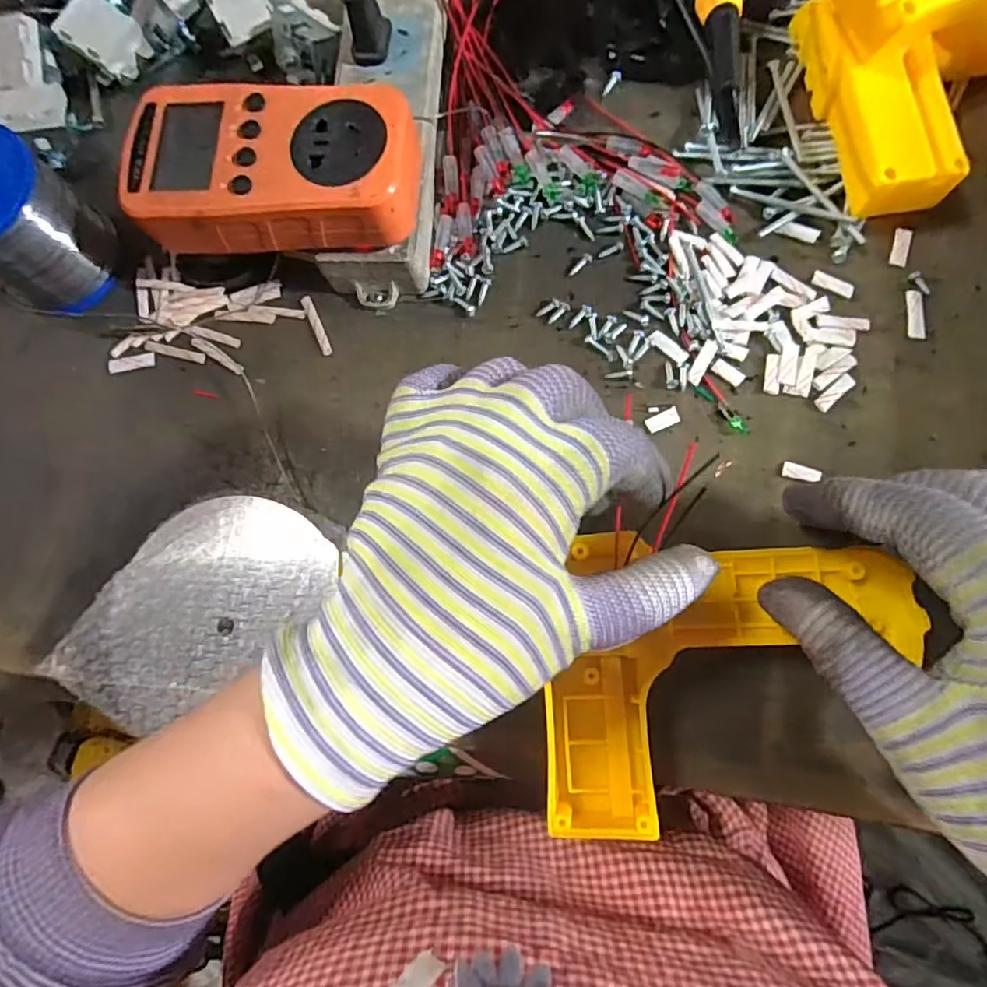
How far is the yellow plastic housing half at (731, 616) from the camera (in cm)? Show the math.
Endpoints: (571, 664), (922, 664)
Real size ~ 14.3 cm
Size in the image = 922 - 571 = 351 px
Focal length ~ 580 px
Depth = focal length * real size / size in the image = 580 * 14.3 / 351 = 23.6 cm
